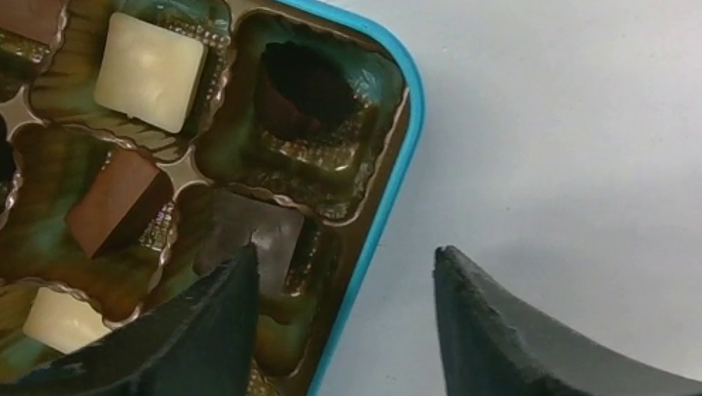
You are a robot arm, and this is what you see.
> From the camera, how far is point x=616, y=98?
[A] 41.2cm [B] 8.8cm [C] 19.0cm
C
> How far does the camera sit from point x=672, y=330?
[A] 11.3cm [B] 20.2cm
B
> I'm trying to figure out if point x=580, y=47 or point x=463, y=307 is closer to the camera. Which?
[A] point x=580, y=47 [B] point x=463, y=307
B
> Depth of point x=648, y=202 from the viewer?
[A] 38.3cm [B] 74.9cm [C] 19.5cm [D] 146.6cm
C
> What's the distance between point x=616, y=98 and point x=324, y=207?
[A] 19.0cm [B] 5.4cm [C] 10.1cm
C
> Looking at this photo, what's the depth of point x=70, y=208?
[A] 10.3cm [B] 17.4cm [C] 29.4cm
B
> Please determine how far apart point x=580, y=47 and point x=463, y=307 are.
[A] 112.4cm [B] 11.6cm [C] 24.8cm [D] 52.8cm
B
